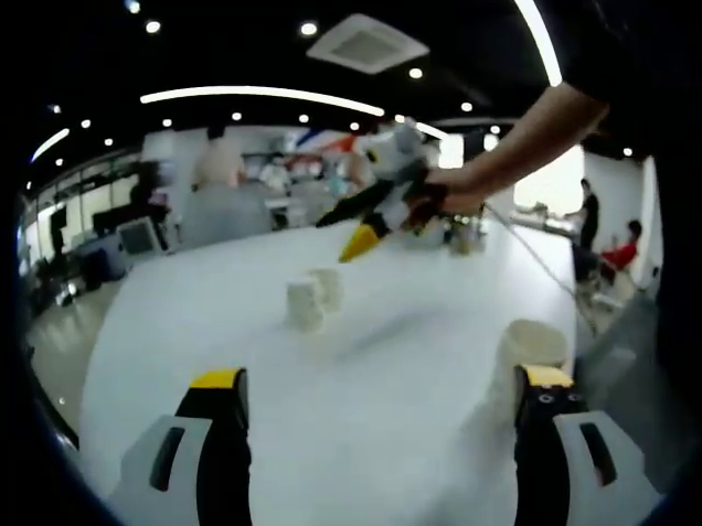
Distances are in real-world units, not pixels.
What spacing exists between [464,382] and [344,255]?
217 mm

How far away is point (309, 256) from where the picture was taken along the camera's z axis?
75.4 cm

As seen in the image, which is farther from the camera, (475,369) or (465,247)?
(465,247)

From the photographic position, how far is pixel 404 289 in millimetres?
517

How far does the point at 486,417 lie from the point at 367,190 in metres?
0.350

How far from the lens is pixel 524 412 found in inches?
2.14

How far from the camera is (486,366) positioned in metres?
0.265

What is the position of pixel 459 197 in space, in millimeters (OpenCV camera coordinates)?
(147, -91, 291)

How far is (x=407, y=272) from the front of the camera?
0.610m

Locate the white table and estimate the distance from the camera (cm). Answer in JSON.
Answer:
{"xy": [395, 418], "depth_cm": 20.7}

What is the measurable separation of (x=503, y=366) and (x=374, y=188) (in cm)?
29.0

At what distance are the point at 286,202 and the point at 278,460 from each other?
318.3 cm

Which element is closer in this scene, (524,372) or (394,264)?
(524,372)

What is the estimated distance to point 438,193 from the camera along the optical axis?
0.920ft

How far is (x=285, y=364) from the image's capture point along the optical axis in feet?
0.961

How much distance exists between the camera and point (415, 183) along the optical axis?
28.3 centimetres

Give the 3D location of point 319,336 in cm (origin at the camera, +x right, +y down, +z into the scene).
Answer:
(-5.1, 11.5, 35.5)

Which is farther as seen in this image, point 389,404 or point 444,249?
point 444,249
